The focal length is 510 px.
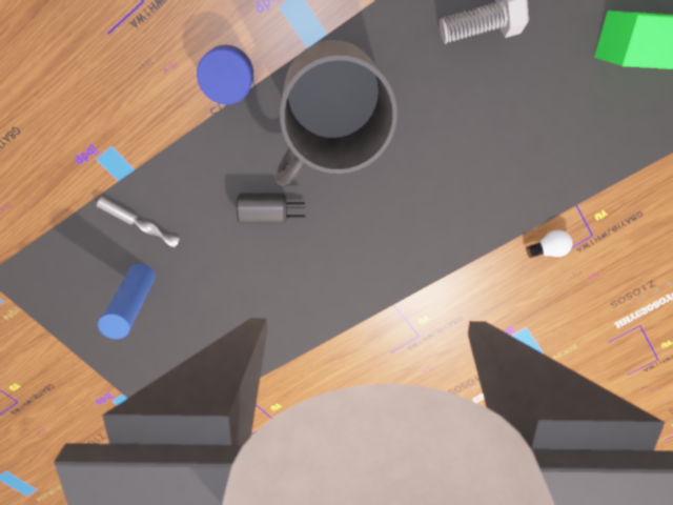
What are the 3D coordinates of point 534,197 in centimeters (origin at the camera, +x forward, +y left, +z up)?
(49.9, -19.4, 5.4)

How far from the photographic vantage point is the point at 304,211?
0.493m

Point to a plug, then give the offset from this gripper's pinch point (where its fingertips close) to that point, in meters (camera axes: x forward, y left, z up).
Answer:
(265, 208), offset (0.296, 0.074, 0.063)

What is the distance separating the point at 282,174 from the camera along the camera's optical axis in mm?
398

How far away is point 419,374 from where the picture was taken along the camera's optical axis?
23.68 inches

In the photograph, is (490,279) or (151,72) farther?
(490,279)

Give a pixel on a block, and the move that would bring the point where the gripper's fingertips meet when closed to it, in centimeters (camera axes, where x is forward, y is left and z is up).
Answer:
(637, 39), offset (22.6, -22.0, 18.6)

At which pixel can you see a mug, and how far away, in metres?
[334,110], 0.444 metres

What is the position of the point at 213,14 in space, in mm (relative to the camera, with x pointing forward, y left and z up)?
(407, 98, 190)

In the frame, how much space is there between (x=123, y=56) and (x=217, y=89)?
8.5 cm

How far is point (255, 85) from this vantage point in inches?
17.09

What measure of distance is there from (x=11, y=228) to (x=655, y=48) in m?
0.579

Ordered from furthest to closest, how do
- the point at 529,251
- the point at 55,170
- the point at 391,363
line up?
the point at 391,363, the point at 529,251, the point at 55,170

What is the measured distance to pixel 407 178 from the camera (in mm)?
482

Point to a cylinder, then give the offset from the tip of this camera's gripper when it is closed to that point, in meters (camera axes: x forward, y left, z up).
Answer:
[225,74], offset (0.240, 0.098, 0.164)

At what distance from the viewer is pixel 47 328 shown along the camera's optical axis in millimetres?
542

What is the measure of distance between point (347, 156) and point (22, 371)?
44.5 cm

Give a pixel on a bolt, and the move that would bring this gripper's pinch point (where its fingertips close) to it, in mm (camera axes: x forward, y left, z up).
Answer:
(486, 20), offset (234, -107, 204)

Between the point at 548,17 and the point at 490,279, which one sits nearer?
the point at 548,17

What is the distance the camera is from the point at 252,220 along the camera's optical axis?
1.525ft

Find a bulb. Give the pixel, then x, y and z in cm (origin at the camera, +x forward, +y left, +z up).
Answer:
[551, 245], at (50.2, -21.1, 0.7)

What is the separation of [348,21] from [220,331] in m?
0.337

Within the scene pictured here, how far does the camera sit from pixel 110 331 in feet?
1.454
